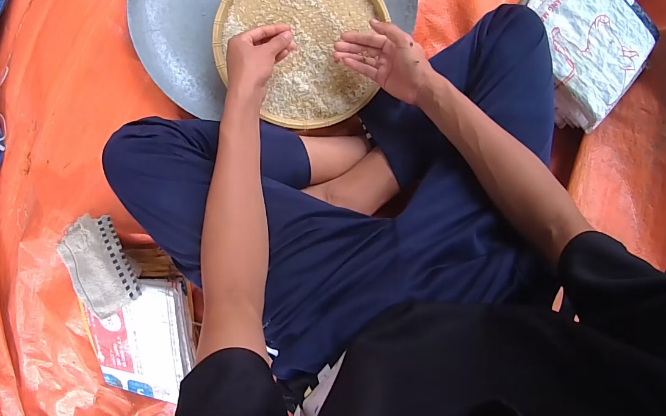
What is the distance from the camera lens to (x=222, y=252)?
38.4 cm

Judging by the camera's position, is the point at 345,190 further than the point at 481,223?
Yes

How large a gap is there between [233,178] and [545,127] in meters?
0.410

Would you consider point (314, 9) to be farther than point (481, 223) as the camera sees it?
Yes

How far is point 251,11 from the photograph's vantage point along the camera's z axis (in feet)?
1.626

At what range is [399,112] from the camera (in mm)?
562

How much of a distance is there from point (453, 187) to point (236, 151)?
0.887ft

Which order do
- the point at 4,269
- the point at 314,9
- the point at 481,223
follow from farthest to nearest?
1. the point at 4,269
2. the point at 314,9
3. the point at 481,223

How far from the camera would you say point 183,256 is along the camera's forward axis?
0.452 metres

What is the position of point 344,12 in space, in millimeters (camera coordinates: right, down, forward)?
(26, -295, 517)

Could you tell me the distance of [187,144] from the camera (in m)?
0.458

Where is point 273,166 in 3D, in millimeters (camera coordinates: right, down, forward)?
(-82, -58, 516)

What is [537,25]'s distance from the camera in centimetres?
45.2

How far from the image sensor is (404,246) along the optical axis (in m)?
0.428

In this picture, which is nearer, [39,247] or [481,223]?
[481,223]

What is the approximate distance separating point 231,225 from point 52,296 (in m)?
0.567

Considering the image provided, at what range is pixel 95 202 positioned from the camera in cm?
59.0

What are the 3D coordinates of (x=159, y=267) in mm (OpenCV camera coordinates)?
(-310, 114, 624)

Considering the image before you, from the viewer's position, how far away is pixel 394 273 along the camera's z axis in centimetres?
40.2

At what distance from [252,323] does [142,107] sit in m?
0.448

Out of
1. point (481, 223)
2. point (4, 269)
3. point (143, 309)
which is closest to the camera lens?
point (481, 223)

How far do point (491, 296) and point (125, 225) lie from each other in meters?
0.583

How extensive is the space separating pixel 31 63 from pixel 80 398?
0.827m
